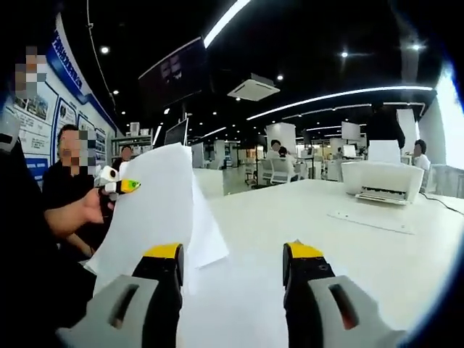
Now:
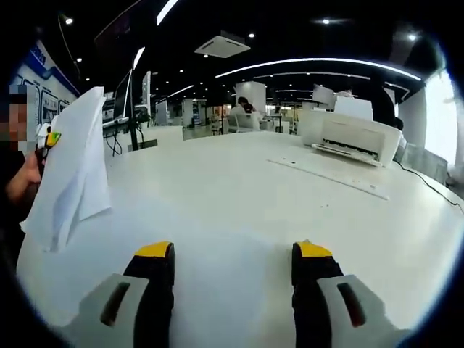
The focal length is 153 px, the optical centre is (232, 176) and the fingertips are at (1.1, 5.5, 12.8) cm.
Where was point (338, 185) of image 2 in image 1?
[378, 230]
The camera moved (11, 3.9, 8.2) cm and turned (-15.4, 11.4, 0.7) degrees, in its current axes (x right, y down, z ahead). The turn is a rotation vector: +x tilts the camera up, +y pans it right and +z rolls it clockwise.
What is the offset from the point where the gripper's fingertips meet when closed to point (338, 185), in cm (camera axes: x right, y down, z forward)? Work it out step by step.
Match in image 1: (378, 230)
Lens distortion: too large to triangulate
Depth ≈ 23.8 cm
Right of the camera ≈ 19.9 cm
Down from the camera ≈ 1.6 cm
Offset = (right, down, depth) - fingertips = (19.9, 1.6, 23.8) - (1.1, 5.5, 12.8) = (18.8, -3.9, 11.0) cm
Between the fingers? no
